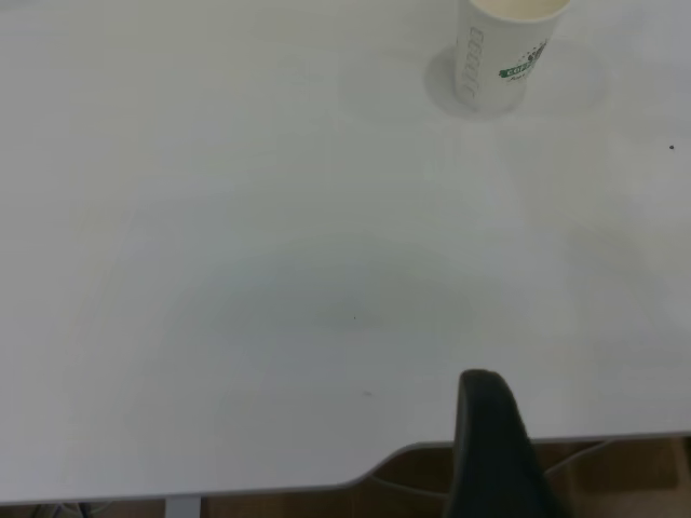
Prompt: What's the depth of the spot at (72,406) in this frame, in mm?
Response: 476 millimeters

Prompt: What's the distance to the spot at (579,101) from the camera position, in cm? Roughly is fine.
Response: 60 centimeters

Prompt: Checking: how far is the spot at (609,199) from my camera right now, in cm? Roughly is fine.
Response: 56 centimeters

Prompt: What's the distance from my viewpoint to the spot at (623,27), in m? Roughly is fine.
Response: 0.64 meters

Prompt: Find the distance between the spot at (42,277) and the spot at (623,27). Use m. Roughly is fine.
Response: 0.57 meters

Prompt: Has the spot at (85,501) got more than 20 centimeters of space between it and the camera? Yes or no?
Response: yes

